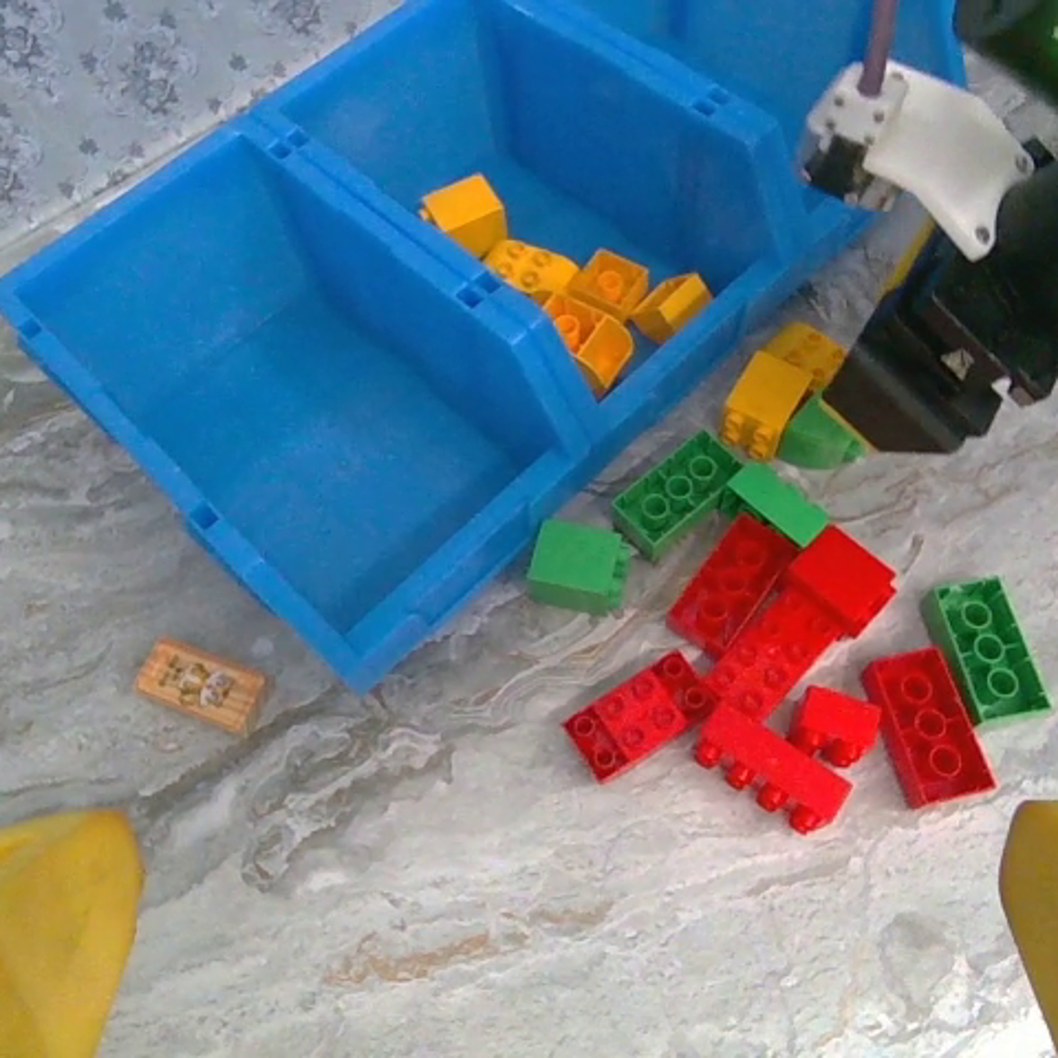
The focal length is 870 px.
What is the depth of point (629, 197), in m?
0.50
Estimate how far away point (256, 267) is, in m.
0.48
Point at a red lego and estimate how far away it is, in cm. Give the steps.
Position in the image: (794, 781)
Opposite edges: (703, 726), (835, 814)
Size in the image = √((835 − 703)² + (814 − 726)²) = 159 px
Physical size ≈ 6.3 cm
Distance from the camera = focal length × physical size / size in the image = 870 × 6.3 / 159 = 34.5 cm
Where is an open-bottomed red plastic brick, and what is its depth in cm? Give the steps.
Position in the image: (662, 699)
Opposite edges: (583, 753), (698, 679)
Size in the image = √((698 − 583)² + (753 − 679)²) = 137 px
Physical size ≈ 6.1 cm
Distance from the camera = focal length × physical size / size in the image = 870 × 6.1 / 137 = 38.7 cm
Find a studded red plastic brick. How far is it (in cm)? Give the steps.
Position in the image: (935, 754)
Opposite edges: (897, 654), (953, 796)
Size in the image = √((953 − 897)² + (796 − 654)²) = 153 px
Physical size ≈ 6.3 cm
Distance from the camera = focal length × physical size / size in the image = 870 × 6.3 / 153 = 35.8 cm
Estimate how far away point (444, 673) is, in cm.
41.8
